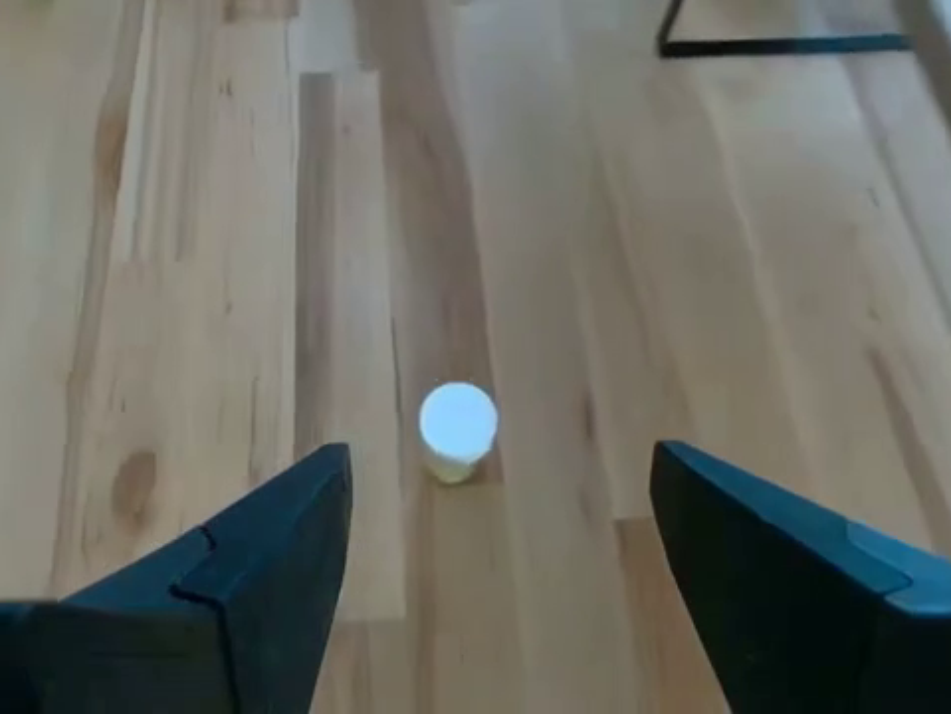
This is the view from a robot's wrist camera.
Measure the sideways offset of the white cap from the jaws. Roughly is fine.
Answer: The lateral move that lines the hand up with the white cap is 9 mm to the left.
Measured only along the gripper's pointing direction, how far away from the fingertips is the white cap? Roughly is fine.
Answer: The white cap lies ahead of the gripper tips, along the gripper axis, by 102 mm.
